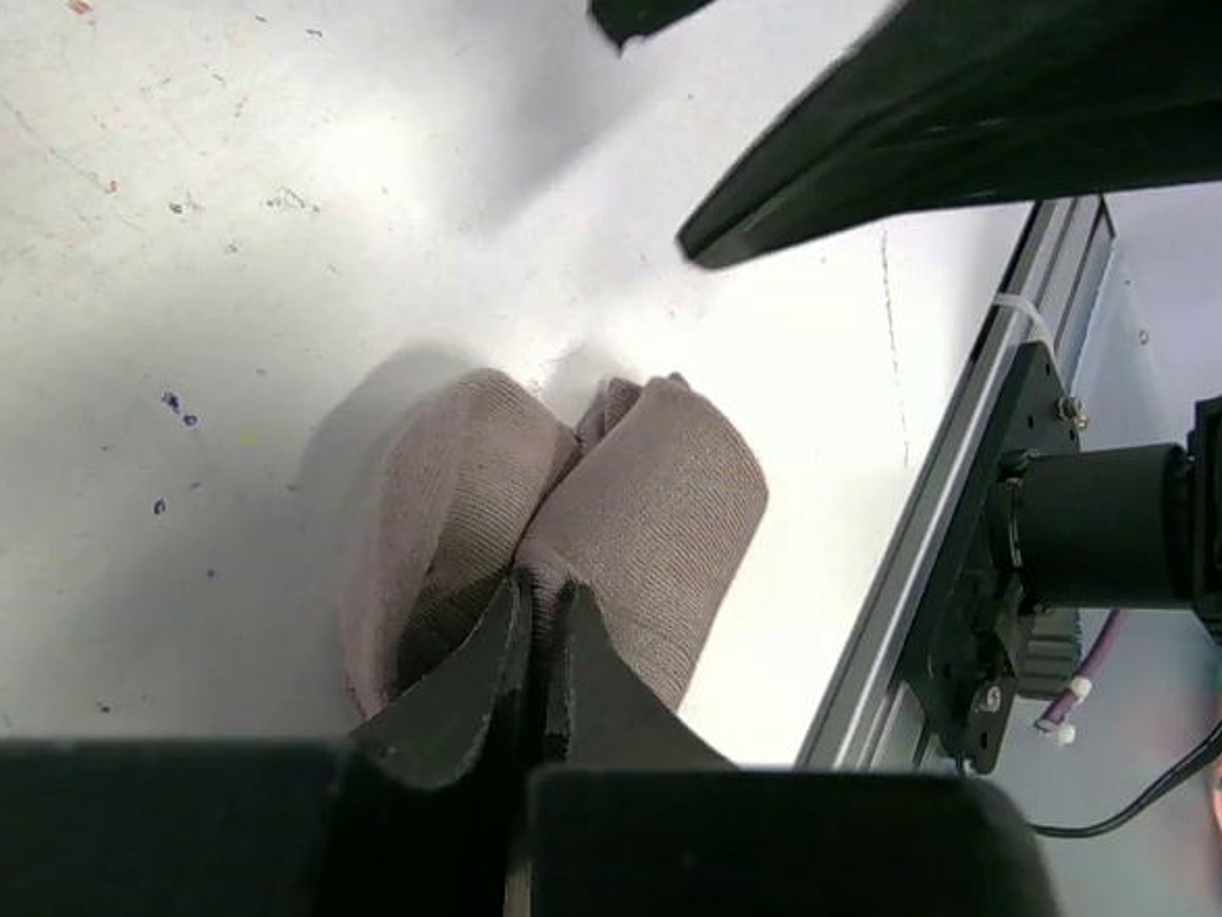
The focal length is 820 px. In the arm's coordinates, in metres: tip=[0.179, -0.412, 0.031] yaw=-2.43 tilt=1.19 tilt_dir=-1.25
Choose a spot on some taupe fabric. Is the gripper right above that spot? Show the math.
Taupe fabric: at (641, 508)
Where the gripper would land: (476, 601)
Error right in the picture ~ 0.014 m
Error up in the picture ~ 0.017 m
Picture right, in the arm's axes = (cos(yaw), sin(yaw)) = (cos(-2.43), sin(-2.43)) = (-0.757, -0.653)
Picture up, in the arm's axes = (-sin(yaw), cos(yaw)) = (0.653, -0.757)
Move = error right * picture right + error up * picture up = 0.014 * (-0.757, -0.653) + 0.017 * (0.653, -0.757) = (0.001, -0.022) m
New position = tip + move = (0.179, -0.412) + (0.001, -0.022) = (0.180, -0.434) m
Length of the move = sqrt(0.001**2 + (-0.022)**2) = 0.022 m
Lined up (within 0.02 m)? 0.022 >= 0.02, so no
